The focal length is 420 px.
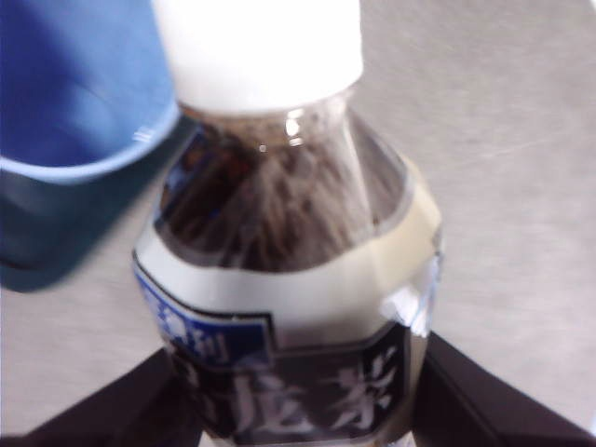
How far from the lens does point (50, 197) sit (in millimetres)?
218

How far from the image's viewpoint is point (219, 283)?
6.5 centimetres

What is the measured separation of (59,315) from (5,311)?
24 millimetres

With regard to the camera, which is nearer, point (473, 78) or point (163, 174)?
point (163, 174)

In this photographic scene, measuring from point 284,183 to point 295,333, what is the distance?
0.02m

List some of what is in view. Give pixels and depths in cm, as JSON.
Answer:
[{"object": "bottle", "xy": [290, 280], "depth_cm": 6.3}]

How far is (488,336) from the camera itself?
1.289 feet

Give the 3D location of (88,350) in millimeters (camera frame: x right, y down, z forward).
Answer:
(-118, 70, 228)

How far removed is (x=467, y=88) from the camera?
387 millimetres

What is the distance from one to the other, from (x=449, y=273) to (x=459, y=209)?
0.189 ft

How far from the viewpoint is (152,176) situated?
244 mm

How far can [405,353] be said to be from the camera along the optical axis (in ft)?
0.32

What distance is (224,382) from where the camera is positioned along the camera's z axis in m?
0.07

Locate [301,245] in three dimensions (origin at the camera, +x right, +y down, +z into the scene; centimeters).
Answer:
(-0.1, 0.4, 6.5)

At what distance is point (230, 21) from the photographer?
2.31 inches

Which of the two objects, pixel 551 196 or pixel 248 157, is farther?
pixel 551 196

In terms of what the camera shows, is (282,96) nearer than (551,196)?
Yes
